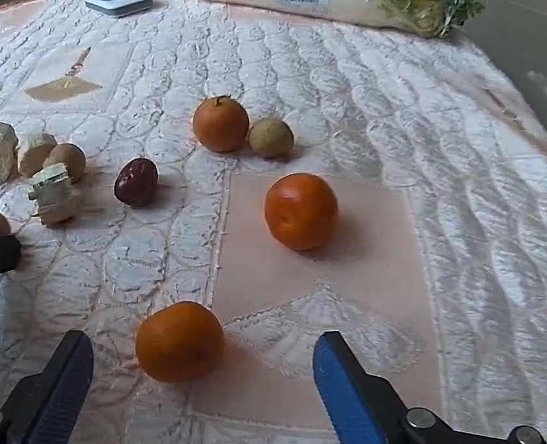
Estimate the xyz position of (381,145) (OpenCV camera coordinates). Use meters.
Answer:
(0.070, -0.049, 0.245)

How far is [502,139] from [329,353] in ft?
0.762

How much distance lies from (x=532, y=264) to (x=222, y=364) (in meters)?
0.174

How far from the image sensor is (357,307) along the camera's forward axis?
0.552 ft

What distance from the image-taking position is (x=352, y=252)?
0.188m

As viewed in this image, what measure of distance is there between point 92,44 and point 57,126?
15.6cm

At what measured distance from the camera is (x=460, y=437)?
7.0cm

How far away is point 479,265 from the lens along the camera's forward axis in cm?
18.6

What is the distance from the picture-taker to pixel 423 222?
204 mm

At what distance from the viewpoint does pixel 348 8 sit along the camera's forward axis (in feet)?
1.204

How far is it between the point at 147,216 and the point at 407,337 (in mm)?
138

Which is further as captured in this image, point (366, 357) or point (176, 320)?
point (366, 357)

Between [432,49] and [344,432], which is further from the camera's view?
[432,49]

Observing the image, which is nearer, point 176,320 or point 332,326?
point 176,320

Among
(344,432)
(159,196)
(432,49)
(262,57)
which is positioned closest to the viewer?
(344,432)

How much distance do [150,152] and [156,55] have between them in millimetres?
146

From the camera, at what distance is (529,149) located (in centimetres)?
24.4

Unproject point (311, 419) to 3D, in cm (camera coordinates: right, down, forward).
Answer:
(1.7, 7.2, 13.5)

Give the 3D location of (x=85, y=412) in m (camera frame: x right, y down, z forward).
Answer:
(-0.069, 0.074, 0.127)

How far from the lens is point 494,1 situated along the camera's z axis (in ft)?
2.286

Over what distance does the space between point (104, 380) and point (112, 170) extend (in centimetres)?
12.7

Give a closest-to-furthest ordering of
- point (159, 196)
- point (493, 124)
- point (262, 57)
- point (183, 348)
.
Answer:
point (183, 348) < point (159, 196) < point (493, 124) < point (262, 57)

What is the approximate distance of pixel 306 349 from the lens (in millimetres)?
154
